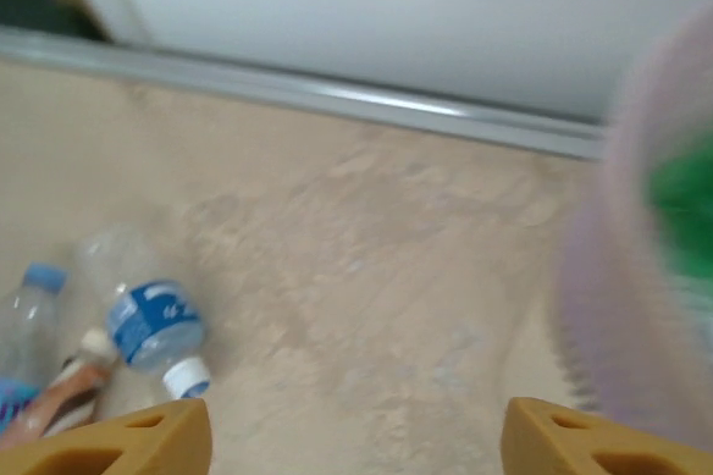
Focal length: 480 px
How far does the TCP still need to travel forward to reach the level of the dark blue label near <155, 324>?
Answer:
0.226 m
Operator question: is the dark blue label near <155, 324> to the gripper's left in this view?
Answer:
Yes
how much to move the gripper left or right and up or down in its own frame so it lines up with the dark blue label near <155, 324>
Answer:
0.153 m to the left, 0.141 m down
